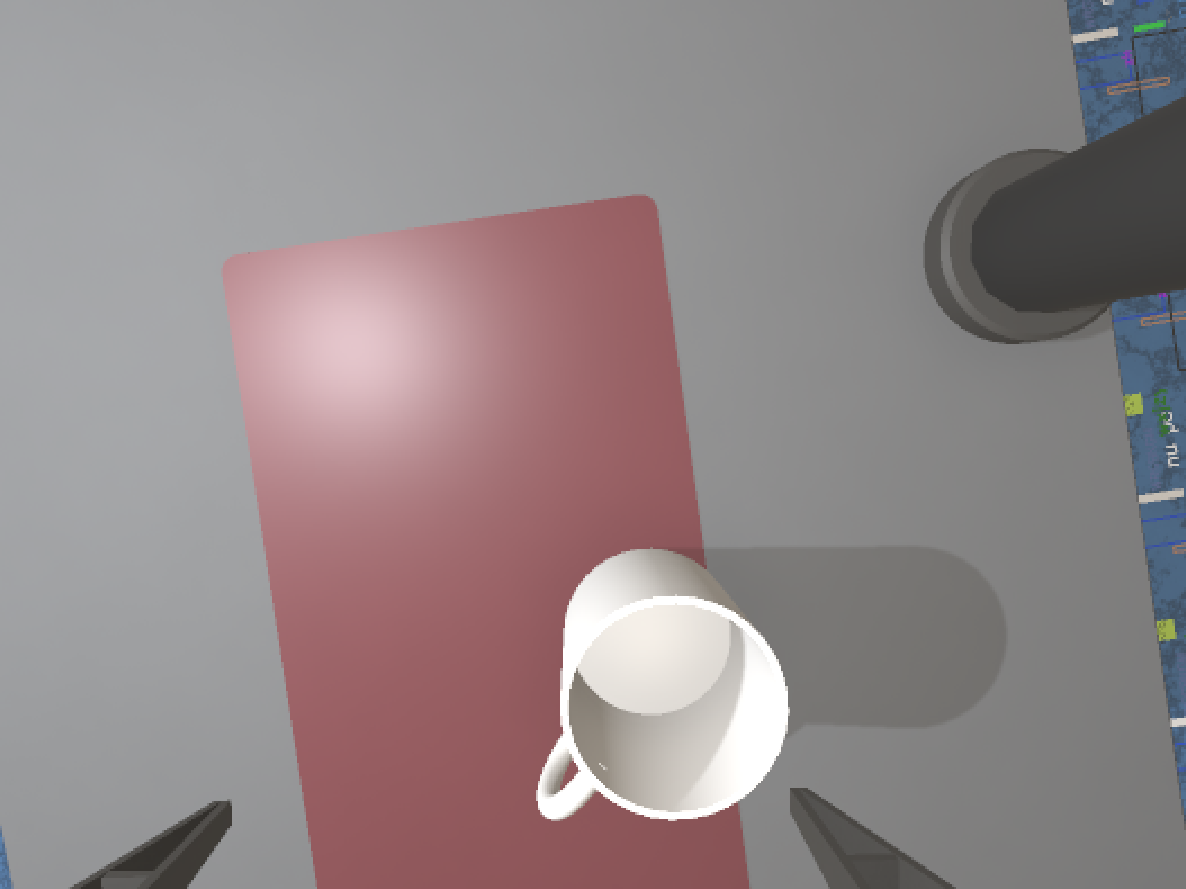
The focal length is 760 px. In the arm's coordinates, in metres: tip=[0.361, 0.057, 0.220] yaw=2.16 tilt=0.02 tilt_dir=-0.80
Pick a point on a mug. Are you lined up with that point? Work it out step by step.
Mug: pixel (662, 694)
Spot straight below the gripper: (552, 545)
Gap right in the picture ≈ 0.053 m
Gap up in the picture ≈ -0.075 m
Picture right, in the arm's axes = (cos(yaw), sin(yaw)) = (cos(2.16), sin(2.16)) = (-0.556, 0.831)
Picture up, in the arm's axes = (-sin(yaw), cos(yaw)) = (-0.831, -0.556)
Move = gap right × picture right + gap up × picture up = 0.053 × (-0.556, 0.831) + (-0.075) × (-0.831, -0.556) = (0.033, 0.086) m
New position = tip + move = (0.361, 0.057) + (0.033, 0.086) = (0.394, 0.143) m
Length of the move = √(0.033² + 0.086²) = 0.092 m
Lined up (within 0.02 m)? 0.092 ≥ 0.02, so no
